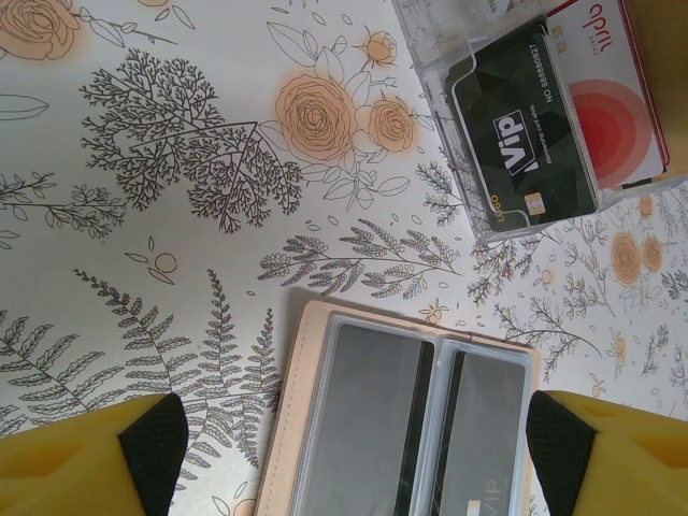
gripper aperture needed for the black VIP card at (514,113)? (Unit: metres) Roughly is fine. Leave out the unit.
0.05

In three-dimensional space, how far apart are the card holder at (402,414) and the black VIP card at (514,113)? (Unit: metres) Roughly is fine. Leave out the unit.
0.15

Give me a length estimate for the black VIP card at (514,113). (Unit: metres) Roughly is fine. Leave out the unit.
0.09

